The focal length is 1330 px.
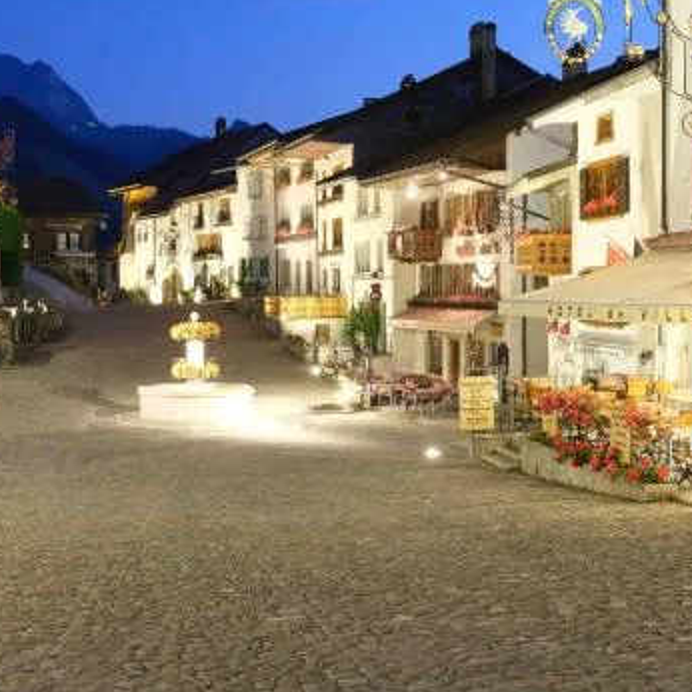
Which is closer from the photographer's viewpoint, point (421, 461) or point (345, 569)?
point (345, 569)

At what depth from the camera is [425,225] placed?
4969 cm

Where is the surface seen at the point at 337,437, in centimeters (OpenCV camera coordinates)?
(-21, 211, 3091)

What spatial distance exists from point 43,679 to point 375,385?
98.9 feet

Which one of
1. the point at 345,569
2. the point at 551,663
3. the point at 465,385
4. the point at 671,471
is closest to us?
the point at 551,663

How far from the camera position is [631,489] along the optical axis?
19.4 metres

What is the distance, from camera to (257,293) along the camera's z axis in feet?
248

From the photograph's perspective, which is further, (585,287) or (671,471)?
(585,287)

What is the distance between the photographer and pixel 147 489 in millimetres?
21227

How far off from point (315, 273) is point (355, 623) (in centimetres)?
5453

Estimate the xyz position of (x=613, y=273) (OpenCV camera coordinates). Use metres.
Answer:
(5.34, -1.46, 26.70)

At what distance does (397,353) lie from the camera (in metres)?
53.2

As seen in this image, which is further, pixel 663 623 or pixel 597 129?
pixel 597 129

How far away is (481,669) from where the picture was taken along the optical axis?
964 cm

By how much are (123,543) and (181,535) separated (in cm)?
86

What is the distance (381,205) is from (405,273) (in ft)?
11.9

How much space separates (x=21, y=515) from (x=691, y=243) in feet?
45.7

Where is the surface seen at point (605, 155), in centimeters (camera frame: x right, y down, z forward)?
(616, -455, 3164)

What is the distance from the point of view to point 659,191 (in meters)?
28.2

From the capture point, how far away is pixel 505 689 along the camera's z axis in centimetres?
911

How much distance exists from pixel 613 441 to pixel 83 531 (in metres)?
8.26

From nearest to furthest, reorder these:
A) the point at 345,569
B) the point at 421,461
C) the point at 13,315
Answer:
the point at 345,569
the point at 421,461
the point at 13,315

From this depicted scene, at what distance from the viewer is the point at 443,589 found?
41.3 ft
